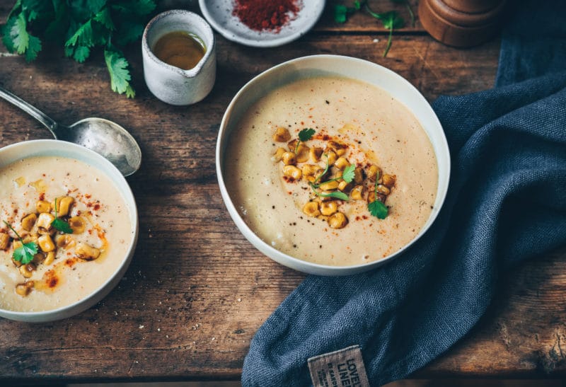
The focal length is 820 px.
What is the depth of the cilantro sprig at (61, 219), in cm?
58.1
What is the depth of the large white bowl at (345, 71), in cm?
62.1
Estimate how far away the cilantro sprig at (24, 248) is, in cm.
57.3
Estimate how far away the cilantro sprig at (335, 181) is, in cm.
59.3
